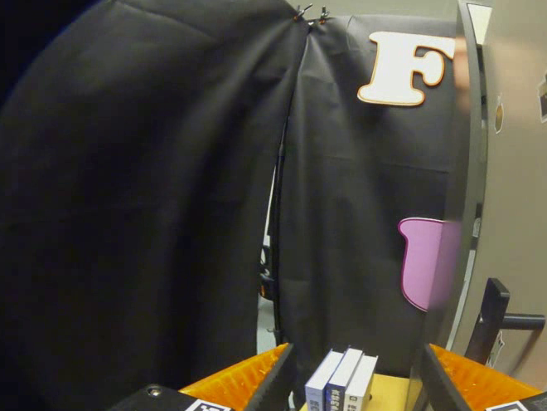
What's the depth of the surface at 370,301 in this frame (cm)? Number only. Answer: 64.8
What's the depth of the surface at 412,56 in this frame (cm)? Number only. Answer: 55.2
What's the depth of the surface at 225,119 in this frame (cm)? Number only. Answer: 55.8
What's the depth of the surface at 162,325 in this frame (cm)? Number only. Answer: 49.1
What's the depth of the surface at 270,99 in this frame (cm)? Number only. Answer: 64.8
